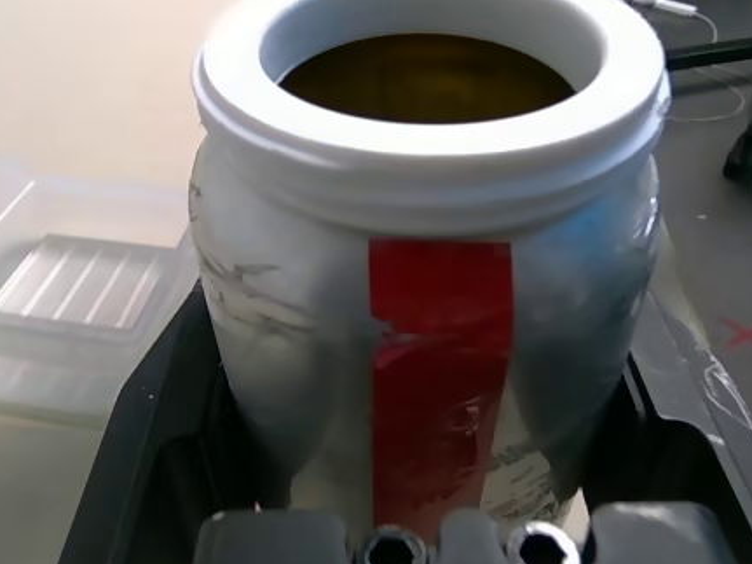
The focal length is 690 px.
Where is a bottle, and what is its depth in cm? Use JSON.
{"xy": [581, 288], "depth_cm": 7.4}
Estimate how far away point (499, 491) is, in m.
0.089
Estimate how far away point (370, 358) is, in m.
0.074
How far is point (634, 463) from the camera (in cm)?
9.1
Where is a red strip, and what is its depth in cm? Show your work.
Location: (440, 360)
Edges: (374, 389), (503, 387)
Size in pixels = √((503 - 374)² + (389 - 387)²) = 129 px
True size ≈ 1.4 cm
Depth = focal length · true size / size in pixels = 690 · 1.4 / 129 = 7.5 cm
